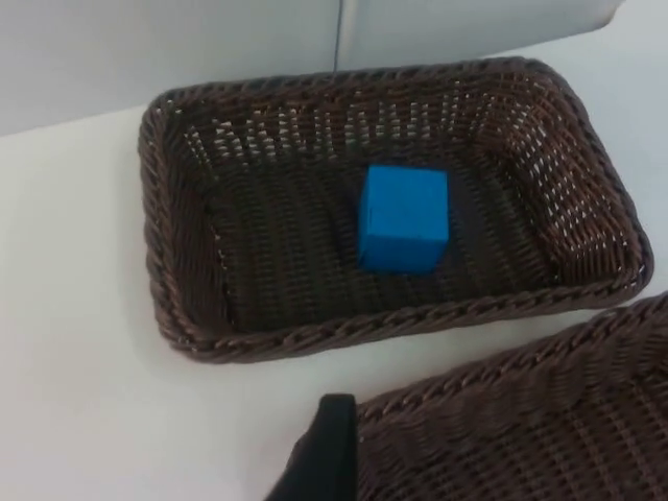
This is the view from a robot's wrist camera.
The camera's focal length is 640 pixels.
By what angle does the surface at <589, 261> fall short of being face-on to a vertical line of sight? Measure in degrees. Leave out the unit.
73

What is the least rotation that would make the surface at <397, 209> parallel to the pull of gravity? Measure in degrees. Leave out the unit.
88

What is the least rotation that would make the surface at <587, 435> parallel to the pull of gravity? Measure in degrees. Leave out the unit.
88

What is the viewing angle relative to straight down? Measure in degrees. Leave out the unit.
30

